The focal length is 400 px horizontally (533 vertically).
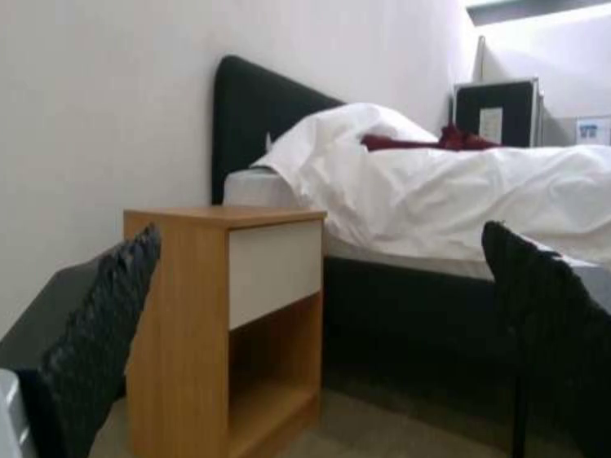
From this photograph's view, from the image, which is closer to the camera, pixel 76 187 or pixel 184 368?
pixel 184 368

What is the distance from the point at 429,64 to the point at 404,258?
2.858 m

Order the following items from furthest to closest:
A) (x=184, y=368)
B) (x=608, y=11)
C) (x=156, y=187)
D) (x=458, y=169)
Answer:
1. (x=608, y=11)
2. (x=156, y=187)
3. (x=458, y=169)
4. (x=184, y=368)

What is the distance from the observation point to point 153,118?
47.09 inches

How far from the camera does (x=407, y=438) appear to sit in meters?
1.012

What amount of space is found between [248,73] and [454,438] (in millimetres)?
1111

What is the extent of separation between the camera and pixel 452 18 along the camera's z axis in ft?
13.244

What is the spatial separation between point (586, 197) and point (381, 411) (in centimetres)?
63.7

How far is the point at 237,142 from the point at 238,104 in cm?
10.0

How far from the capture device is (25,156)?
35.58 inches

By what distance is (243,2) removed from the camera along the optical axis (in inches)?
58.65

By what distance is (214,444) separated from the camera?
764mm

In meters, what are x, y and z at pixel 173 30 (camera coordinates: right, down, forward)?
(-0.413, -0.464, 1.236)

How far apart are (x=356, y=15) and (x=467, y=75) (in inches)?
120.60

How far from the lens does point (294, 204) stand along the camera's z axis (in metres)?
1.107

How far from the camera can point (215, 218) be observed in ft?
2.424

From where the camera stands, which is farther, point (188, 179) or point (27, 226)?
point (188, 179)

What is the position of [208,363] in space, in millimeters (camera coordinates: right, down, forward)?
(-189, 196, 763)

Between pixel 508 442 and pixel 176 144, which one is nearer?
pixel 508 442

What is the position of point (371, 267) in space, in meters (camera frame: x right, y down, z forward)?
(0.173, 0.078, 1.063)

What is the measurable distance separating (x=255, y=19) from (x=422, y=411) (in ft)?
3.958

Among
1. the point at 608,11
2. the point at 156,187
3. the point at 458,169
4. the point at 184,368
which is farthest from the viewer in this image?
the point at 608,11

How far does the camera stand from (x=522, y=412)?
0.910m
